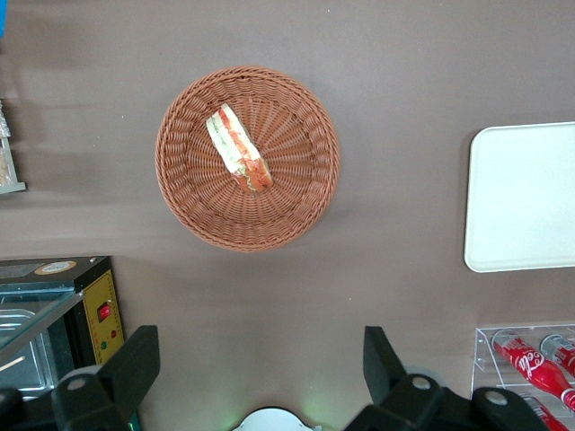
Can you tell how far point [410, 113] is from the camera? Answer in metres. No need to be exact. 0.59 m
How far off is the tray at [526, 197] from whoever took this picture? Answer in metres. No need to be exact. 0.63 m
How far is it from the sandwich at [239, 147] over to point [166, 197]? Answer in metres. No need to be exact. 0.16 m
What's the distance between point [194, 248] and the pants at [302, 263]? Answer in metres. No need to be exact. pants not found
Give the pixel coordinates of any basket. [296, 197]
